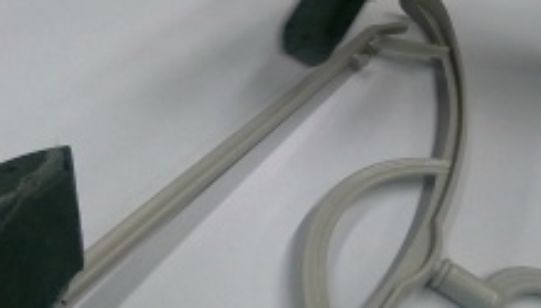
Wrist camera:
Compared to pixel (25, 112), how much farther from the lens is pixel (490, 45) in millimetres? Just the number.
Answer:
102
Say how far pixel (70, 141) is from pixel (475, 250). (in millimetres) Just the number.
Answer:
196
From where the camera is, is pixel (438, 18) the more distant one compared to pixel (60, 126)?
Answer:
Yes
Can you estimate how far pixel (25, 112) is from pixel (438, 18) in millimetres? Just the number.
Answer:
281
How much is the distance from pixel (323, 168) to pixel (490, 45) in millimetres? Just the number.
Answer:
189
